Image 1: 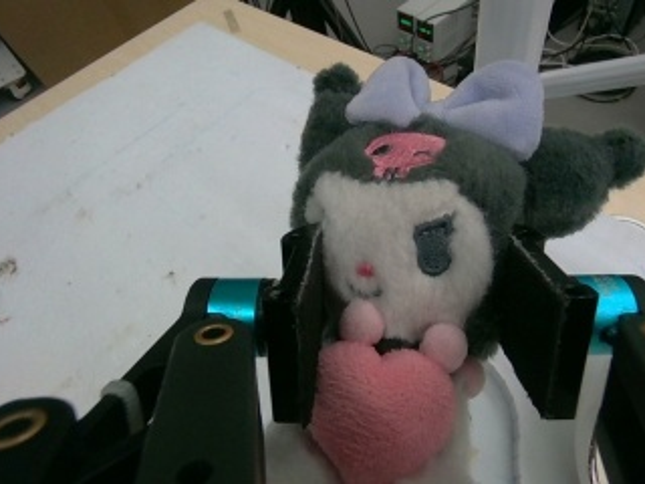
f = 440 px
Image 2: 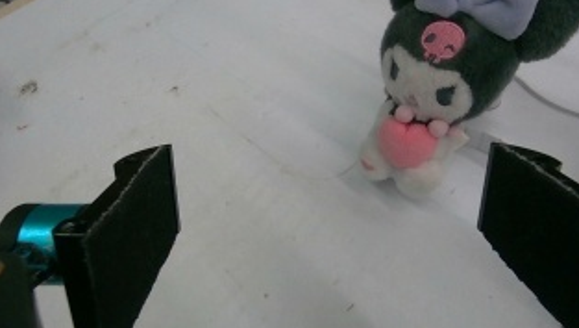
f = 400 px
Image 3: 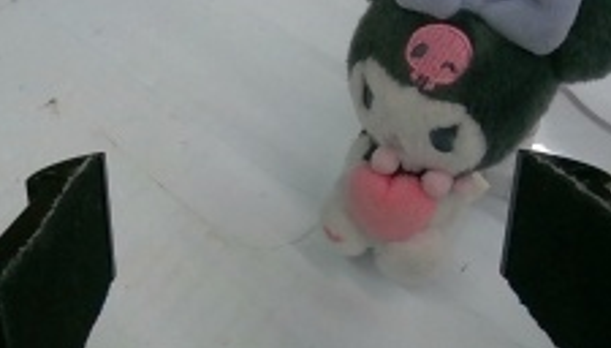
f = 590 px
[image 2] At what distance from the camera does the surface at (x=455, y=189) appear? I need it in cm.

23.1 cm

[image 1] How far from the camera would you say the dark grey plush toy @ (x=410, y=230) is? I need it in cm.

8.8 cm

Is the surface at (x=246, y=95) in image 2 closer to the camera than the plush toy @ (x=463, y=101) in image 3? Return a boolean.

false

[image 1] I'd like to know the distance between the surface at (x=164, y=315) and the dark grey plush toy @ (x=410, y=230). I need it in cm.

29.2 cm

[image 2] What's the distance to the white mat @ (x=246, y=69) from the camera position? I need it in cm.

32.8 cm

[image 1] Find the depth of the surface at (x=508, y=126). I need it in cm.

9.1 cm

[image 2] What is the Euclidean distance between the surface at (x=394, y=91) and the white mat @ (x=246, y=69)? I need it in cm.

16.1 cm

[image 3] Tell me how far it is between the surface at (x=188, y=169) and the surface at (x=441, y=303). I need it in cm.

12.5 cm

